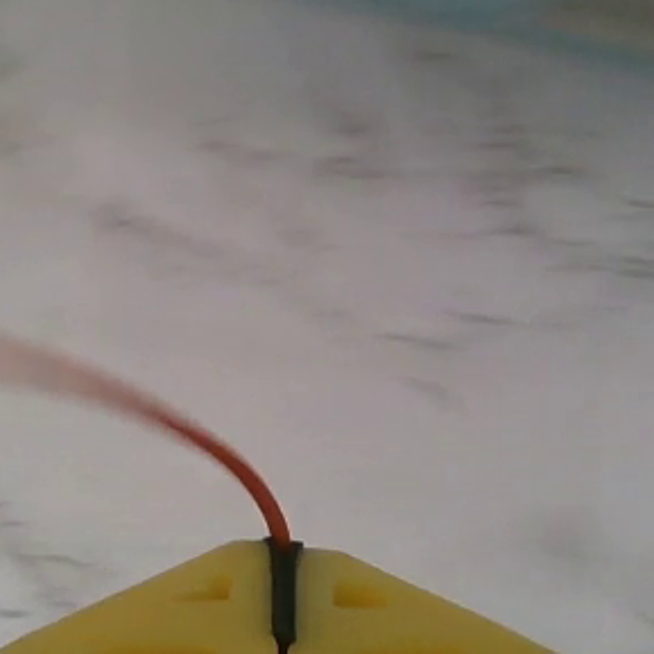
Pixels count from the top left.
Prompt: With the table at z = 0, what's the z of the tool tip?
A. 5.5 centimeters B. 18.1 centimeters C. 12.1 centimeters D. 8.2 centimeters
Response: C. 12.1 centimeters

